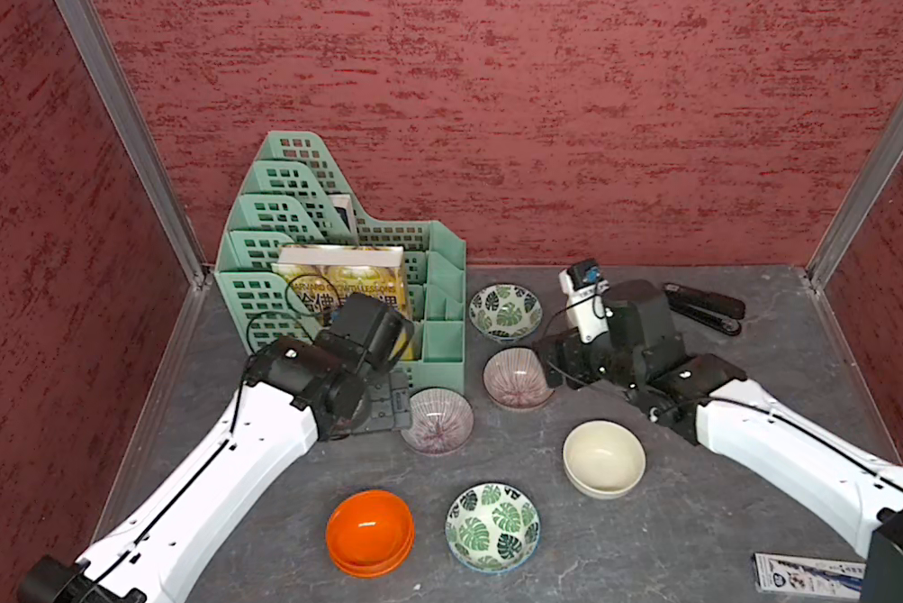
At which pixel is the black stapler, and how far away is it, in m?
(720, 313), 1.127 m
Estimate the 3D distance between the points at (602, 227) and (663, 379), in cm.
61.5
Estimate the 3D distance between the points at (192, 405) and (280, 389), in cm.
60.4
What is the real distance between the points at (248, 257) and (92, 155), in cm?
28.4
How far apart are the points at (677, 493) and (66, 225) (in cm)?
93.2
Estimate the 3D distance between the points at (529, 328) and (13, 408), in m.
0.726
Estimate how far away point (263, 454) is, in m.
0.492
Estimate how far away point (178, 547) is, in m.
0.436
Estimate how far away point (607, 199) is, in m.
1.157
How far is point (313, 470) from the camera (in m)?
0.974
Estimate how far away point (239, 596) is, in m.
0.853
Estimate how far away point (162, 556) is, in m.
0.430
